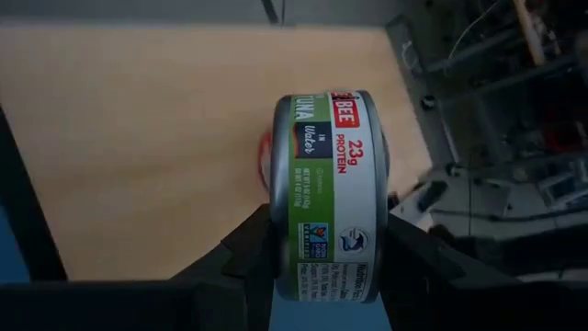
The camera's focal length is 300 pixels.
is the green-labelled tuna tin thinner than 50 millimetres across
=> Yes.
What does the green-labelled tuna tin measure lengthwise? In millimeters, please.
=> 72
